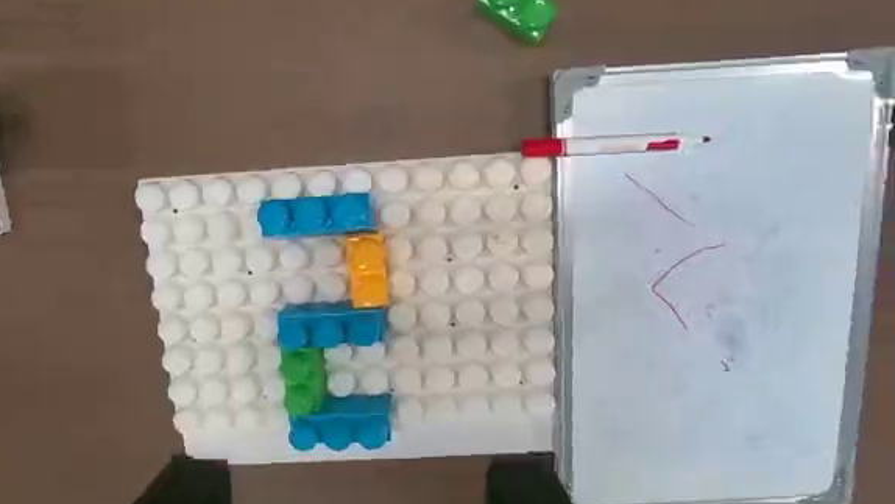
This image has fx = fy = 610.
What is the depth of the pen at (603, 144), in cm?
54.8
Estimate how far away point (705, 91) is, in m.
0.518
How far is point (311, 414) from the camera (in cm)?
55.4
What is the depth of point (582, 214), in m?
0.542
